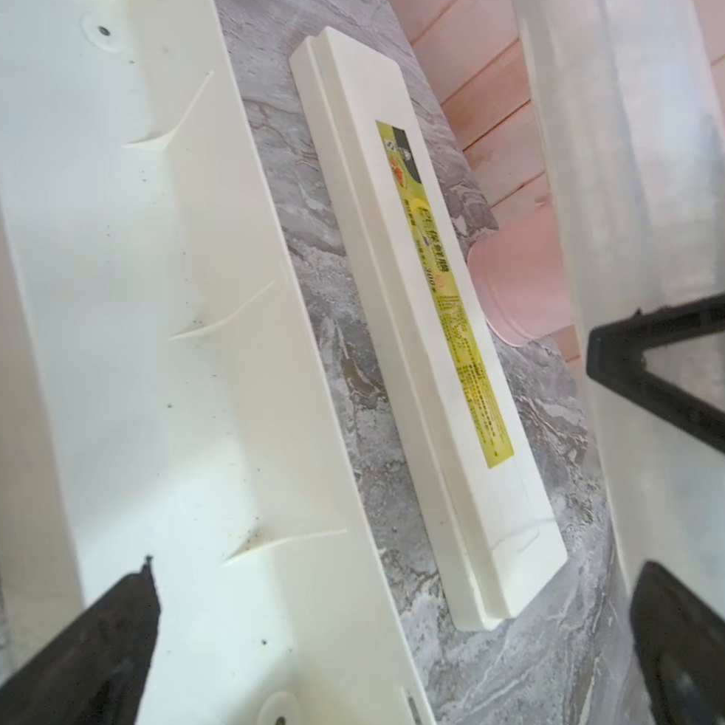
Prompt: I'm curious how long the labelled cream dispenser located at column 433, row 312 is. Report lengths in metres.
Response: Roughly 0.329 metres

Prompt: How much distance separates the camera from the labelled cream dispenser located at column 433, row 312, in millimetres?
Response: Roughly 285 millimetres

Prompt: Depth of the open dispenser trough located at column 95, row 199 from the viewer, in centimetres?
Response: Roughly 19.9 centimetres

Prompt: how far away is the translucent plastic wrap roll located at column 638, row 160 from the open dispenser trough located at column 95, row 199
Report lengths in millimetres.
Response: Roughly 204 millimetres

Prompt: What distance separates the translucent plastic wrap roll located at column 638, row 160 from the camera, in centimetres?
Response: Roughly 16.6 centimetres

